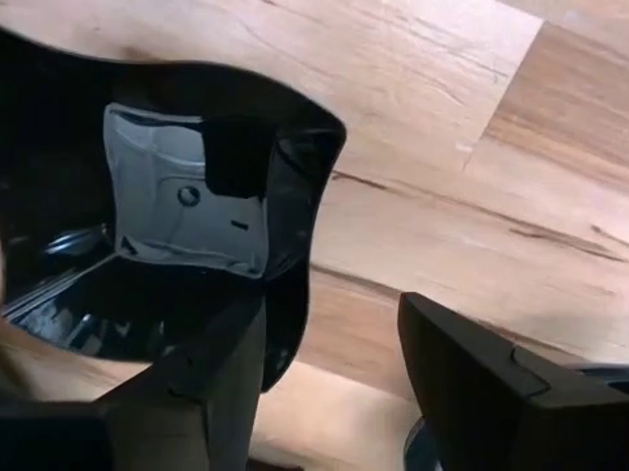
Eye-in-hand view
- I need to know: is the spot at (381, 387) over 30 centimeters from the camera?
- No.
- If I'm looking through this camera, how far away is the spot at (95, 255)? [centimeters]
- 14.6 centimeters from the camera.
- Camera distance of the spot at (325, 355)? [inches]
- Roughly 6.4 inches.
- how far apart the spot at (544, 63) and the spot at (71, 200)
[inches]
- Roughly 5.8 inches in a straight line.
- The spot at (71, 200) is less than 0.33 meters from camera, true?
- Yes.
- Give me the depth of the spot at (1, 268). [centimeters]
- 14.2 centimeters or so.
